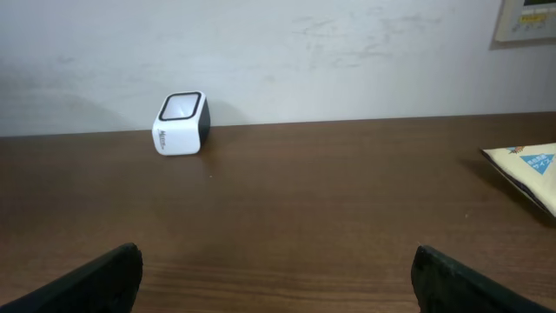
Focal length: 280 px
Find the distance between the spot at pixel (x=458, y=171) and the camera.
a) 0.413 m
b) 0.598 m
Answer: a
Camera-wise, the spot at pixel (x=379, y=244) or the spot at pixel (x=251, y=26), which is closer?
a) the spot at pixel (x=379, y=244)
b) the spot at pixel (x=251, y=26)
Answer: a
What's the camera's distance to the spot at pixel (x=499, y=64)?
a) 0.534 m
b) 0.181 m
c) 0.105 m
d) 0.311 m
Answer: a
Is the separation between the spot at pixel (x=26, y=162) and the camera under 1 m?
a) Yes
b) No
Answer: a
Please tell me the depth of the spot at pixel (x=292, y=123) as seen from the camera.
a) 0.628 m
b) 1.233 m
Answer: a
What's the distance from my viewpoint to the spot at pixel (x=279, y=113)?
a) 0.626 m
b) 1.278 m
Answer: a
